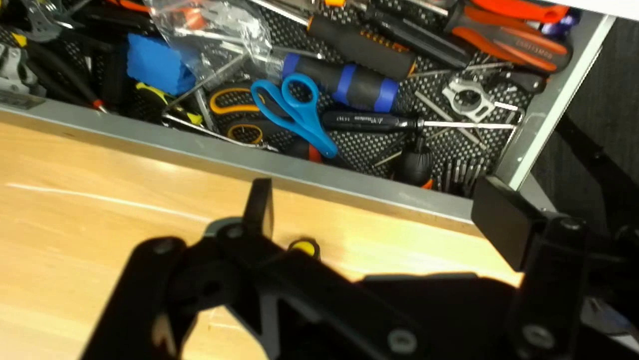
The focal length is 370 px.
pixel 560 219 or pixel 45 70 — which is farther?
pixel 45 70

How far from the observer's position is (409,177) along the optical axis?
17.68 inches

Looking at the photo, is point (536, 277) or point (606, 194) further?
point (606, 194)

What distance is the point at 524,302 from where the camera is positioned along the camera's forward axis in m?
0.076

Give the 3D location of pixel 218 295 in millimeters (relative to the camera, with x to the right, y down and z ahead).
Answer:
(-29, 32, 104)

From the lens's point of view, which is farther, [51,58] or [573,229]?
[51,58]

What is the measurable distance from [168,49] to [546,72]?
15.79 inches

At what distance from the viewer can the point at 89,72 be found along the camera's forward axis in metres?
0.421

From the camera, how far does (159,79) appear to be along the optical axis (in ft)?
1.347

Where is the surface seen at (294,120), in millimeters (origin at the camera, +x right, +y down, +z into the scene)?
(-33, -73, 438)

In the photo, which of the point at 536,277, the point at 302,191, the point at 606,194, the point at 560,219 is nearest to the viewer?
the point at 536,277

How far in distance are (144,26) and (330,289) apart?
1.334 feet

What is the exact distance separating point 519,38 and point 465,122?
109mm

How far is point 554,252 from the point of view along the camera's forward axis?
0.093m

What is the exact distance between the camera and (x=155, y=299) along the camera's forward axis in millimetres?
83

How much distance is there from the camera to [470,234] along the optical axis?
0.329m

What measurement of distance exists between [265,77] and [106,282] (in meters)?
0.300

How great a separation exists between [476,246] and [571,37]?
9.51 inches

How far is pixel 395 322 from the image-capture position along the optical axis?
0.235ft

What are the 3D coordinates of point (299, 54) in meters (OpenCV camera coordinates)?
(-0.024, -0.139, 0.400)

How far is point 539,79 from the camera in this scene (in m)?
0.402

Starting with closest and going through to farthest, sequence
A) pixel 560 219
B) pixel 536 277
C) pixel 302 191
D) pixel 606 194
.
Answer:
pixel 536 277 < pixel 560 219 < pixel 302 191 < pixel 606 194

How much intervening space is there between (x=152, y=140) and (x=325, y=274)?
341 millimetres
